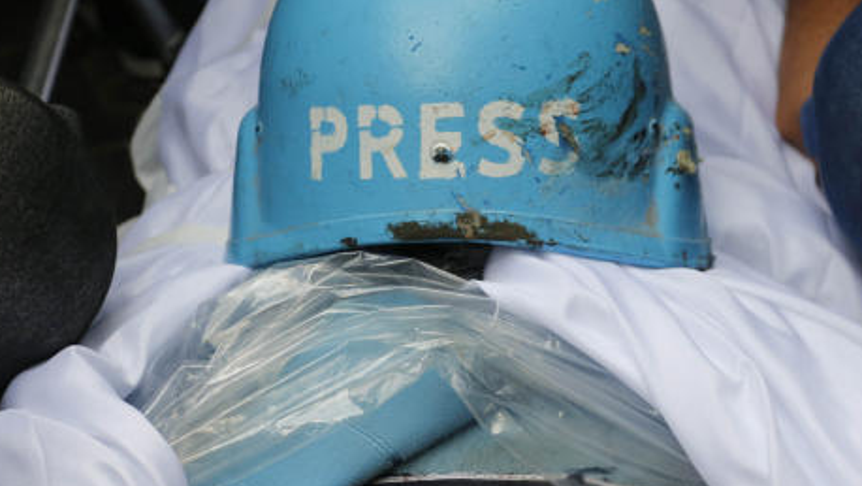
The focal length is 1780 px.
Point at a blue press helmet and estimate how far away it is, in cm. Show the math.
Location: (465, 95)
Opposite edges: (258, 87), (687, 117)
Apparent span = √((687 - 258)² + (117 - 87)²) = 430 px
Physical span ≈ 23.4 cm
Depth = focal length · physical span / apparent span = 1780 · 23.4 / 430 = 96.9 cm
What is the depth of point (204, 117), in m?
1.21
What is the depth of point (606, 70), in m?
0.97
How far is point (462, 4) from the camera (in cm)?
95.6
